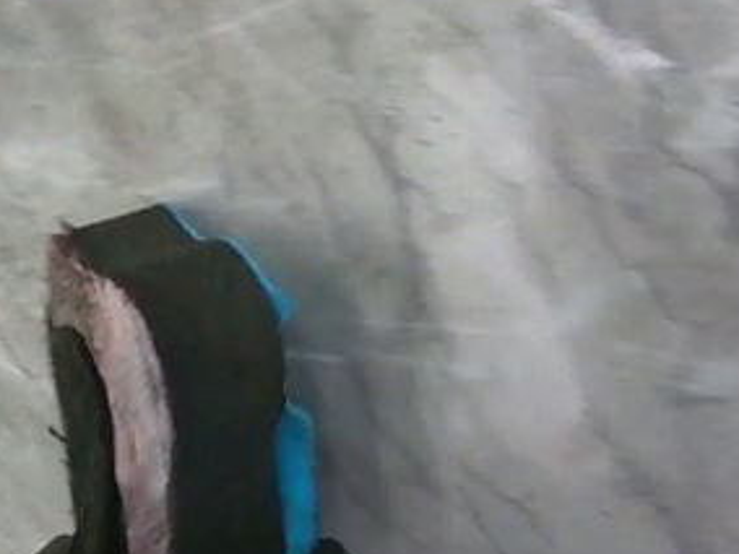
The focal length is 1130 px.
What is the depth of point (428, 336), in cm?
13.8
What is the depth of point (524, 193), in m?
0.126
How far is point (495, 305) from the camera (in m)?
0.133
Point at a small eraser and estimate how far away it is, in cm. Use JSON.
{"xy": [183, 453], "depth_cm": 12.1}
